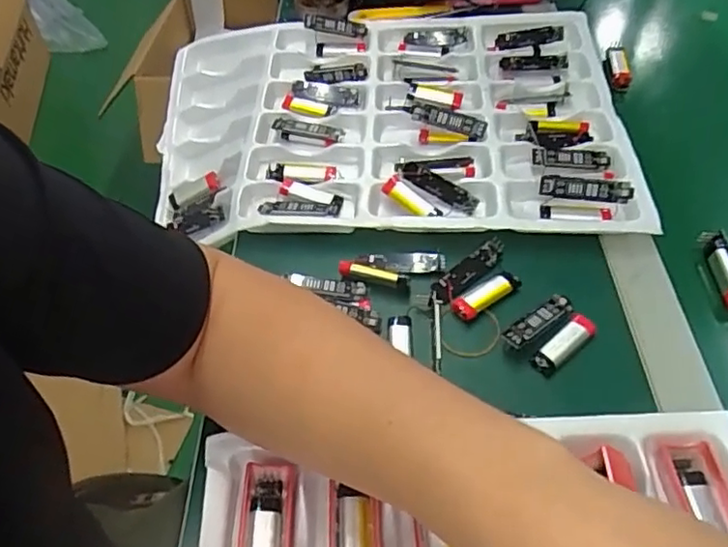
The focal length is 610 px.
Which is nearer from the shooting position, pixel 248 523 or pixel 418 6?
pixel 248 523

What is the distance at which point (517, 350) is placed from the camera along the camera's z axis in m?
0.423

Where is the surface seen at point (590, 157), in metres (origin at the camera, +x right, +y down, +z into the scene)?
(0.201, -0.104, 0.551)

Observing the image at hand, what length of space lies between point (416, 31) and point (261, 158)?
255mm

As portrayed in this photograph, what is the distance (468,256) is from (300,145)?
0.664 ft

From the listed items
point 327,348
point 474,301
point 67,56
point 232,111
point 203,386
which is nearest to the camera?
point 327,348

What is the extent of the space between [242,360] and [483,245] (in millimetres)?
236

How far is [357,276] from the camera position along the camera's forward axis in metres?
0.470

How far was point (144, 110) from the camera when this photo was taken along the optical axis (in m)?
1.410

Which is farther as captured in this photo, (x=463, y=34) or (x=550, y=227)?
(x=463, y=34)

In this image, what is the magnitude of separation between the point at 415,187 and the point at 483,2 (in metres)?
0.360

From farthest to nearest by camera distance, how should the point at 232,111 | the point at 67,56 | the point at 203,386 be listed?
1. the point at 67,56
2. the point at 232,111
3. the point at 203,386

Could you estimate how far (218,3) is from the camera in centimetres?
162.5

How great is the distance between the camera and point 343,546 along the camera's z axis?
1.119 ft

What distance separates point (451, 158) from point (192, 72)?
0.332 metres

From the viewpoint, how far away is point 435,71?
2.127ft

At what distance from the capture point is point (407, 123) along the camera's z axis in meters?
0.587

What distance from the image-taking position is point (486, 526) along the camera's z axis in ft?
0.736

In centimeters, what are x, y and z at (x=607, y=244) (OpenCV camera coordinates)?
(19.2, -2.3, 49.1)

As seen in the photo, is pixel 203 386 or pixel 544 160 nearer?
pixel 203 386

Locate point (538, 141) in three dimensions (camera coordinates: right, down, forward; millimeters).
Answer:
(159, -121, 562)

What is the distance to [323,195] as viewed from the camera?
528mm

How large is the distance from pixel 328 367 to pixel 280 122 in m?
0.349
